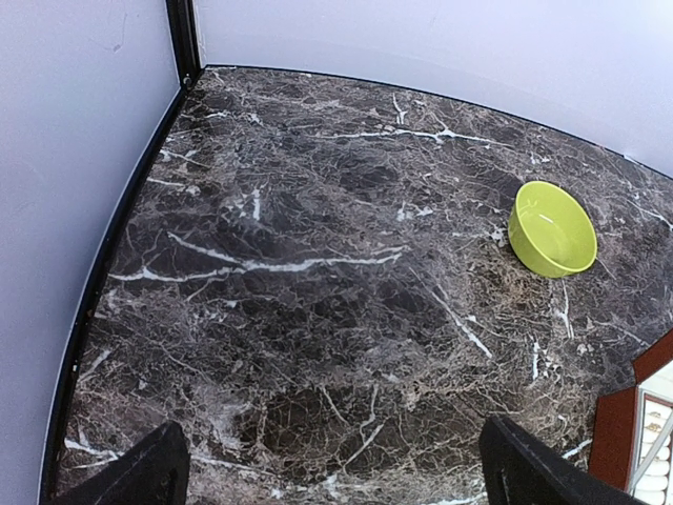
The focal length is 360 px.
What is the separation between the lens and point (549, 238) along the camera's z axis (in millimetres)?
368

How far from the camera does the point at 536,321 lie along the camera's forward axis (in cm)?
32.6

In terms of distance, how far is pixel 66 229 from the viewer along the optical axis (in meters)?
0.291

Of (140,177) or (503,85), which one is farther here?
(503,85)

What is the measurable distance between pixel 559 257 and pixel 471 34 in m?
0.328

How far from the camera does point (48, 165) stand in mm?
251

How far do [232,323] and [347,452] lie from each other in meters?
0.142

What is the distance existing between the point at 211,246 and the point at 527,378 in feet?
1.072

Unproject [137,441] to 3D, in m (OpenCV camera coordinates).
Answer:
(-0.153, 0.150, 0.235)

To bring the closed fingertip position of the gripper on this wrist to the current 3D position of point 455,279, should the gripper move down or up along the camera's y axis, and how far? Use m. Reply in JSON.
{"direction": "up", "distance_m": 0.029}

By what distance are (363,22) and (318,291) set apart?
0.377 metres

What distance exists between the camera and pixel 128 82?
35.8 centimetres

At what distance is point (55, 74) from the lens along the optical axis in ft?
0.747

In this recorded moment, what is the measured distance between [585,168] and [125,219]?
64.8 centimetres

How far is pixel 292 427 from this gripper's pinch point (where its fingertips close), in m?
0.188

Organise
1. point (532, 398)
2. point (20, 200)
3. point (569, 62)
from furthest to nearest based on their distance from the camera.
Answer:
point (569, 62), point (532, 398), point (20, 200)

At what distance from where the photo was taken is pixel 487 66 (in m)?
0.460

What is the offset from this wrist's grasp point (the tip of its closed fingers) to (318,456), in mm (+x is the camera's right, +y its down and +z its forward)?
(-10, 102, 157)

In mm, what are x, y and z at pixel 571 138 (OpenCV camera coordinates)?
(420, -199, 502)

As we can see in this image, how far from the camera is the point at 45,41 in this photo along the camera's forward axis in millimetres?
202

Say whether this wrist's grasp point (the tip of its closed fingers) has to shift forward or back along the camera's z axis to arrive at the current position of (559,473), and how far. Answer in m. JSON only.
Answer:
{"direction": "back", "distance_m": 0.036}

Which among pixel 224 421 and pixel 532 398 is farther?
pixel 532 398

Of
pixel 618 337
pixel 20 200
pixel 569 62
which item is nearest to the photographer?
pixel 20 200

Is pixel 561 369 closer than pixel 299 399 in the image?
No

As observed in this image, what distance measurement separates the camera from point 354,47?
1.536 feet

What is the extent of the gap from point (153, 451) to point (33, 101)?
0.984 feet

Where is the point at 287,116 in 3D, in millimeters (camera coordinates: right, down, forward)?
(-50, -172, 429)
